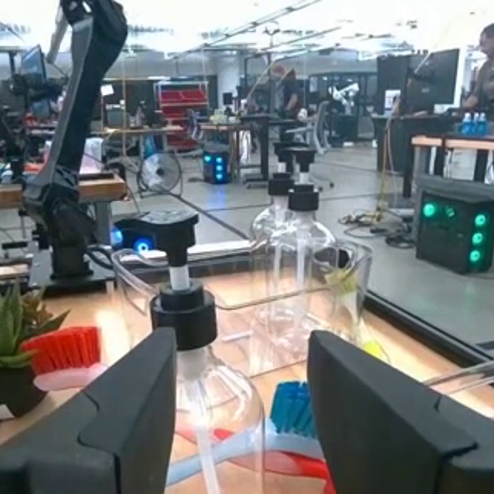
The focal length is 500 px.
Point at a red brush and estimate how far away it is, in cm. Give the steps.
Pixel: (66, 365)
Endpoints: (33, 368), (100, 351)
Apparent span = √((100 - 33)² + (368 - 351)²) = 69 px
Actual span ≈ 5.7 cm
Depth = focal length · actual span / apparent span = 500 · 5.7 / 69 = 41.3 cm
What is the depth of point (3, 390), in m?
0.416
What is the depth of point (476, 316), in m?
2.684
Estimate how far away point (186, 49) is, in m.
4.949
